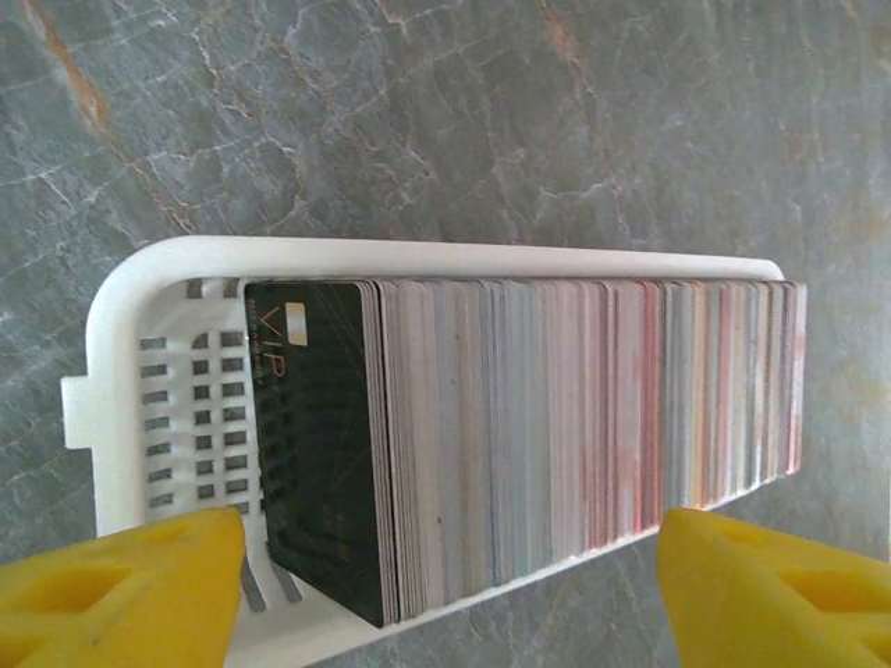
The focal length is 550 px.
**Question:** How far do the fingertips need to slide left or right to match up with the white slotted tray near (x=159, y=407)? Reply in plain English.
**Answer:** The left/right gap between the gripper fingers and the white slotted tray near (x=159, y=407) measures 8.1 centimeters to the left.

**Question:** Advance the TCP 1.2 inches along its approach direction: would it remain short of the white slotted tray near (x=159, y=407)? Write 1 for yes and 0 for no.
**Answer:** 1

